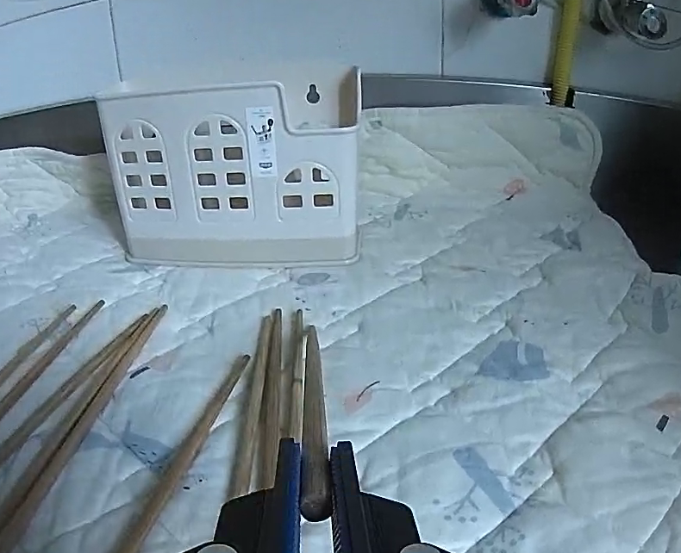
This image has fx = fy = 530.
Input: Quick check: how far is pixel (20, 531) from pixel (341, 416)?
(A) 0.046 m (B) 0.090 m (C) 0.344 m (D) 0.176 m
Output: (D)
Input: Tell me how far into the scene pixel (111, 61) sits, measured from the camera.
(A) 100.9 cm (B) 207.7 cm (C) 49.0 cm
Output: (C)
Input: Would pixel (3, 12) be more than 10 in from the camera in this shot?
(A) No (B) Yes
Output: (B)
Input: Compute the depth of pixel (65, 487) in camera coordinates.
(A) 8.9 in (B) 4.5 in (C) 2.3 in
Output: (A)
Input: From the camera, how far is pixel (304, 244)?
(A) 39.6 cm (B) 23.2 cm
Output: (A)
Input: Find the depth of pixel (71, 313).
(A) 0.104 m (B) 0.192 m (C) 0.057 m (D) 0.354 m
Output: (D)
